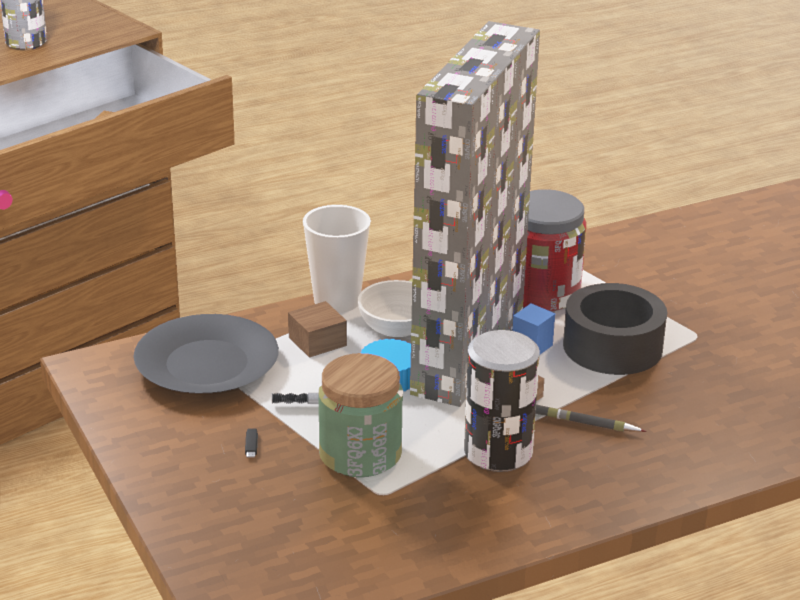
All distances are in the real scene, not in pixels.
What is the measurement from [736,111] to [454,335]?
2517 millimetres

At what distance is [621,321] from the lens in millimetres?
1779

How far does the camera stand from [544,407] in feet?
5.384

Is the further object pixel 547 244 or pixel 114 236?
pixel 114 236

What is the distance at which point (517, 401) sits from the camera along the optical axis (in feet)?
4.991

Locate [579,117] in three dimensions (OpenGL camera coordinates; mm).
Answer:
(425, 432, -3924)

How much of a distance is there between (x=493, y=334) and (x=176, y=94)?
109.1cm

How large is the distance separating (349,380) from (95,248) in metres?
1.312

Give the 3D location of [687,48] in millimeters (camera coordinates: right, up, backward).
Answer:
(745, 652, -4293)

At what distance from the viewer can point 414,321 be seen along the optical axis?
63.96 inches

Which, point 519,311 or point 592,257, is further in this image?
point 592,257

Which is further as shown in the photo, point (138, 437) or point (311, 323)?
point (311, 323)

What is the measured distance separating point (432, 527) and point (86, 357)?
44.8cm

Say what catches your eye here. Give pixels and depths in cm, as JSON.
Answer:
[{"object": "pen", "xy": [585, 419], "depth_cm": 162.8}, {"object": "cup", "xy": [337, 254], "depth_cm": 175.6}]

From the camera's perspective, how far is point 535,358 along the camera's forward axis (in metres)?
1.516

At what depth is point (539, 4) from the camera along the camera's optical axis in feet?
14.906

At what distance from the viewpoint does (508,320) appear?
1.758 meters

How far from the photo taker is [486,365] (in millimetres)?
1505
